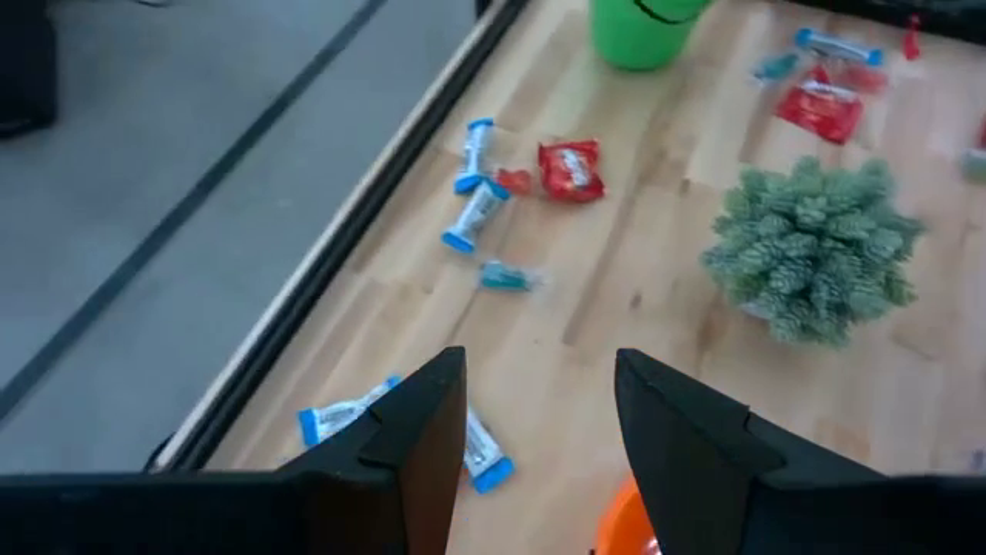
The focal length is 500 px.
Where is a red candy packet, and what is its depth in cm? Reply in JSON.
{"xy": [566, 159], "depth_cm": 52.6}
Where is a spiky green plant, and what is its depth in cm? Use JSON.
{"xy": [812, 248], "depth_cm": 35.0}
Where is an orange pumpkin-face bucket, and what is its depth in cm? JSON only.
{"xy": [618, 531], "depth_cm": 27.3}
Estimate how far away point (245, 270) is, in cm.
148.6
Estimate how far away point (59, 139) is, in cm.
178.9
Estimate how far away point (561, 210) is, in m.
0.518
